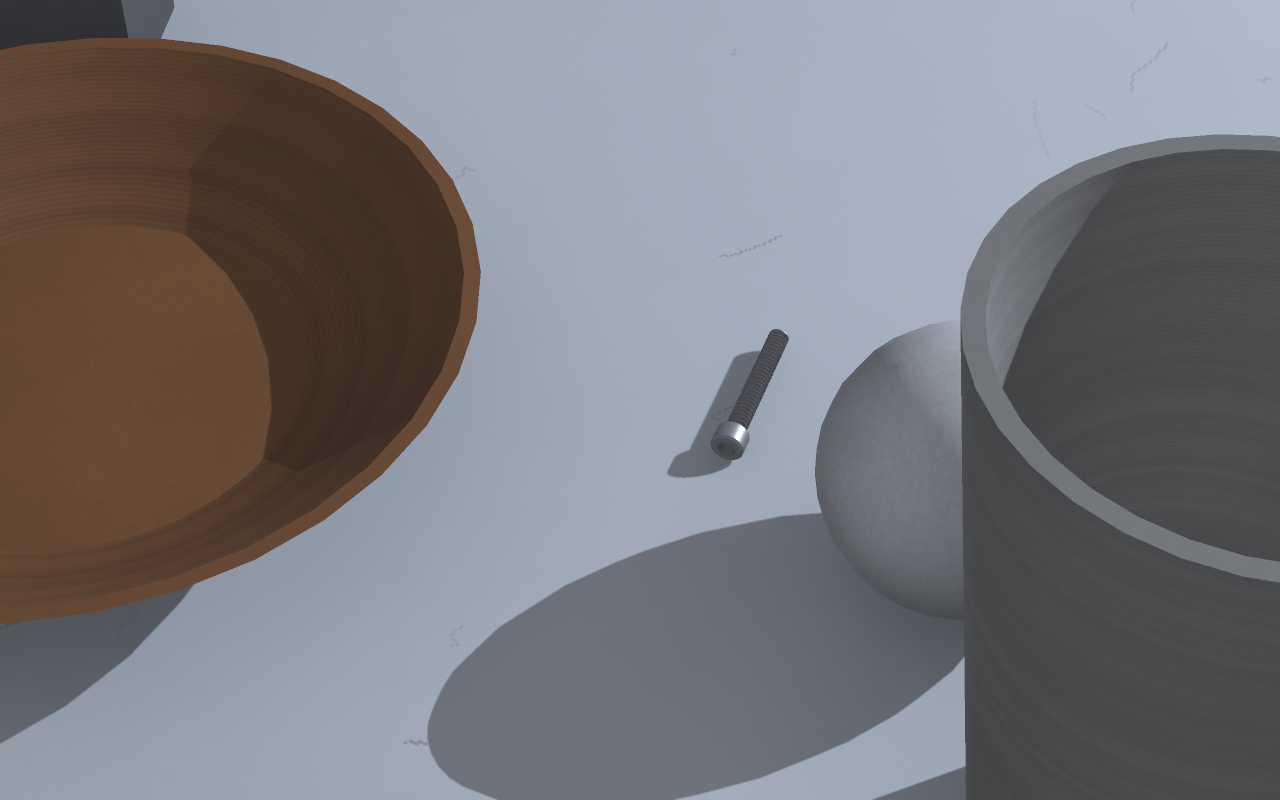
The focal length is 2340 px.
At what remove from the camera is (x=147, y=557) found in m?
0.389

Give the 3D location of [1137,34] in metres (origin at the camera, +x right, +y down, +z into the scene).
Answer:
(0.107, -0.079, 0.505)

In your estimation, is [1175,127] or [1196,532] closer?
[1196,532]

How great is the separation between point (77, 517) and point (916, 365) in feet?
0.482

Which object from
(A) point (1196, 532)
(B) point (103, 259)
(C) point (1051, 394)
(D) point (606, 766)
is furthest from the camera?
(B) point (103, 259)

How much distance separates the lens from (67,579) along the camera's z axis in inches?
15.01

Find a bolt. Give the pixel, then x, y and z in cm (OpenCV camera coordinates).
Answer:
[749,399], at (2.0, 0.0, 42.1)

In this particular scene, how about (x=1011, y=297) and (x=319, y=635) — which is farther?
(x=319, y=635)

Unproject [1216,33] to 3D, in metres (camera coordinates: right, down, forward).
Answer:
(0.125, -0.079, 0.506)

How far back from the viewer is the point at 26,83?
460mm

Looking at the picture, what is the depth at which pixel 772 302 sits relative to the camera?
0.446 meters

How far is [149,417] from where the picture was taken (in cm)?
41.9

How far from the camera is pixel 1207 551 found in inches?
10.03

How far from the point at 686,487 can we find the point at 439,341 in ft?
0.166

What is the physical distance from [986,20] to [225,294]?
17.9cm

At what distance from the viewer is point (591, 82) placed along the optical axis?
19.45 inches

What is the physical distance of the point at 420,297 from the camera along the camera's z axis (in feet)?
1.379

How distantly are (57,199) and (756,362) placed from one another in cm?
14.2
